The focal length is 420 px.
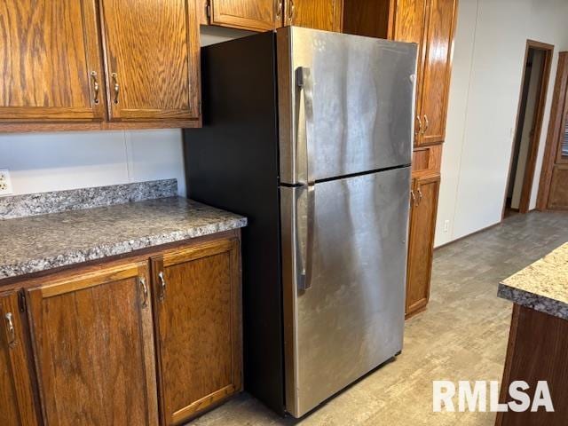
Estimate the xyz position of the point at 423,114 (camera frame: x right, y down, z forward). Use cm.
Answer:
(78, -55, 233)

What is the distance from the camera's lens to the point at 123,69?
1.61m

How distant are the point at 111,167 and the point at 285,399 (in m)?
1.33

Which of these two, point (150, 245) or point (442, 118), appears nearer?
point (150, 245)

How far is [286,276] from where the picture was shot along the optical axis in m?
1.66

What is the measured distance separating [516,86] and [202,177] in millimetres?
4038

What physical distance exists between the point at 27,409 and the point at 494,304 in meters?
2.79

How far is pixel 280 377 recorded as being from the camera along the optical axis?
5.91 feet

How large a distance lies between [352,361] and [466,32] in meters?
3.13

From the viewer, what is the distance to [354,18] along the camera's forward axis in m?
2.18

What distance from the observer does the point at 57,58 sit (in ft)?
4.81

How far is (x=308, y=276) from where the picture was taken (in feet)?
5.42

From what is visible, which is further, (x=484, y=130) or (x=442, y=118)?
(x=484, y=130)

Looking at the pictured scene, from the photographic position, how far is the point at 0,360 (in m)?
1.28

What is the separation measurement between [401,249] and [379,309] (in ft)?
1.04

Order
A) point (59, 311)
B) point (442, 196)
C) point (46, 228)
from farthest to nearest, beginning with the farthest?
point (442, 196)
point (46, 228)
point (59, 311)

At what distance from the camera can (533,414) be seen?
1.03 meters

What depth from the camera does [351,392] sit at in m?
2.03

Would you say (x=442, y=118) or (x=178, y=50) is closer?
(x=178, y=50)

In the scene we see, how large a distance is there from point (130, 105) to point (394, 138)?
1.15 m

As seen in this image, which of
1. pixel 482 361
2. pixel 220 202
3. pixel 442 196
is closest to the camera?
pixel 220 202

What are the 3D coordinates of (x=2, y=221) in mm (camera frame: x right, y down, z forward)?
(-1145, 34, 1691)

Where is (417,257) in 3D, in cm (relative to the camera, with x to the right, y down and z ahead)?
(81, 27, 252)
